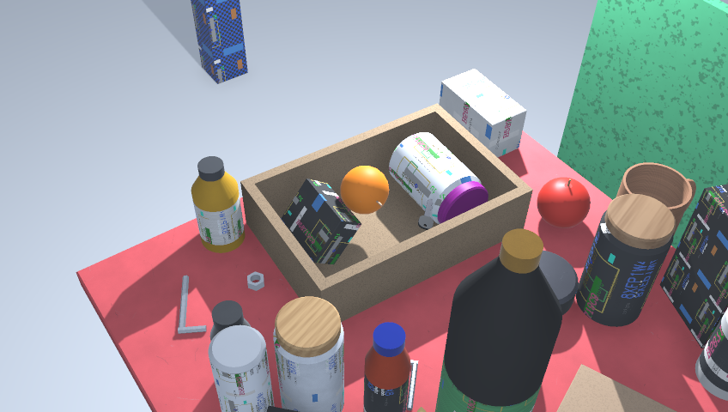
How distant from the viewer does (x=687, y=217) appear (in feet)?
4.252

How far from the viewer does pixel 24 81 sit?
2695mm

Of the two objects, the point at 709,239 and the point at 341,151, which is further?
the point at 341,151

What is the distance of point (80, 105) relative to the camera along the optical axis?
2.604 meters

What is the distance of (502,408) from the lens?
0.641m

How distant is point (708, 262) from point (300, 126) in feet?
6.033

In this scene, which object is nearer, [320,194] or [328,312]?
[328,312]

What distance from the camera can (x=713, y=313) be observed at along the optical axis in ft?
2.732

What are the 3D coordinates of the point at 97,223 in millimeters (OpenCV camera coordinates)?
(-776, 51, 2221)

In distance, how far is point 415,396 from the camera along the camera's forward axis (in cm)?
81.9

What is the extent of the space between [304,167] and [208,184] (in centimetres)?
13.5

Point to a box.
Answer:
[320,221]

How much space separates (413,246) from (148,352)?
320mm

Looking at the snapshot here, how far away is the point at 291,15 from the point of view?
9.906 ft

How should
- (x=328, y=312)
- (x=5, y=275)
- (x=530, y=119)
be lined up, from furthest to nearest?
(x=530, y=119)
(x=5, y=275)
(x=328, y=312)

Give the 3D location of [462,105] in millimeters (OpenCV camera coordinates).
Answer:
(139, -142, 1077)

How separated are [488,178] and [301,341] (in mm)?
403

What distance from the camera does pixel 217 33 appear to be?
2.560 metres
